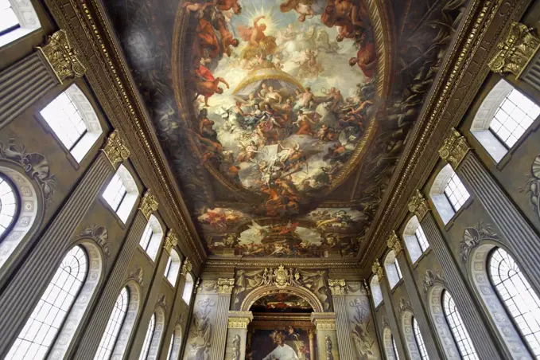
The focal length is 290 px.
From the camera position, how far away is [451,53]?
901 cm

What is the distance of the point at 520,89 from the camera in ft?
23.9

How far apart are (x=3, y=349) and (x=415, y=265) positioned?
1333cm

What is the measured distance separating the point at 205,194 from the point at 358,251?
10714 mm

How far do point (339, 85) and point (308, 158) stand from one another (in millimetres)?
3762

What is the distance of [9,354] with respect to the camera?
6504 mm

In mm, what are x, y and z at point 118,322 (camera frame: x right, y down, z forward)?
(-5540, 5179, 10742)

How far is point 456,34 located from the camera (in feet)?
28.3

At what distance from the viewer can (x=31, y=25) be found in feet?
22.4

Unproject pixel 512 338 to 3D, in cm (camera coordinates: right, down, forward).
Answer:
(653, 427, 792)

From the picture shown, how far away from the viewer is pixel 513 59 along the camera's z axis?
24.3 feet

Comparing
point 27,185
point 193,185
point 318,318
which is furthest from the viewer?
point 318,318

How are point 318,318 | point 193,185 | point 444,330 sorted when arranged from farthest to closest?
1. point 318,318
2. point 193,185
3. point 444,330

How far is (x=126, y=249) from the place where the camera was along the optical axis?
1055 cm

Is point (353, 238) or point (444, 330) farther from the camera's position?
point (353, 238)

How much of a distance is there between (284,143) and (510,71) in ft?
26.2

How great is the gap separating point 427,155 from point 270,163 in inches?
262

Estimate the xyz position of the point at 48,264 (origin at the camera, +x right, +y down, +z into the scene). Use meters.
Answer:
(-5.31, 2.03, 7.05)

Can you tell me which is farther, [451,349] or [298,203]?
[298,203]

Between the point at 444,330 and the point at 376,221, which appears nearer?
the point at 444,330

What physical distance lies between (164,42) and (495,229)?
37.1ft

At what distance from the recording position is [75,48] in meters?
7.95

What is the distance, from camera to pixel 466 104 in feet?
30.2
